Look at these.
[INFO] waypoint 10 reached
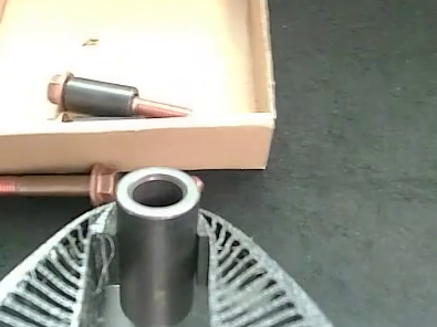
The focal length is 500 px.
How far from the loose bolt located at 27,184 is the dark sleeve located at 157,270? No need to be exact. The actual distance between the dark sleeve located at 157,270 and the loose bolt located at 27,184 is close to 5 inches.
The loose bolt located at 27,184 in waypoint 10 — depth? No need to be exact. The loose bolt located at 27,184 in waypoint 10 is at a depth of 9 inches.
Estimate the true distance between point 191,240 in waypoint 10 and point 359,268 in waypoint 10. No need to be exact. Measured in 3D, the distance from point 191,240 in waypoint 10 to point 359,268 in waypoint 10 is 5 inches.
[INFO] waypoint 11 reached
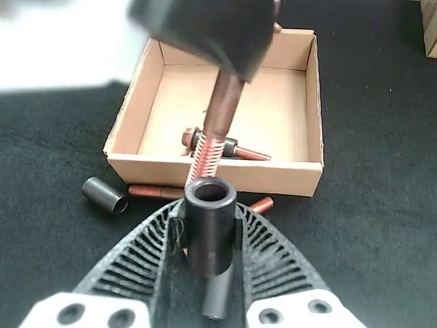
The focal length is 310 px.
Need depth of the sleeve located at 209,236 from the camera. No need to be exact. From where the picture was taken, the sleeve located at 209,236 is about 5 inches away.
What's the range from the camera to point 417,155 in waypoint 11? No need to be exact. Point 417,155 in waypoint 11 is at a depth of 10 inches.
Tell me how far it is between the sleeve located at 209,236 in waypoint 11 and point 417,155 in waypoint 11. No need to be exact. The Euclidean distance from the sleeve located at 209,236 in waypoint 11 to point 417,155 in waypoint 11 measures 9 inches.
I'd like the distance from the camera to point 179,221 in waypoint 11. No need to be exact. Relative to the camera, point 179,221 in waypoint 11 sits at a depth of 5 inches.
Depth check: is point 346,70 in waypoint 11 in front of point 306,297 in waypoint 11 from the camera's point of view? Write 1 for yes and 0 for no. 0
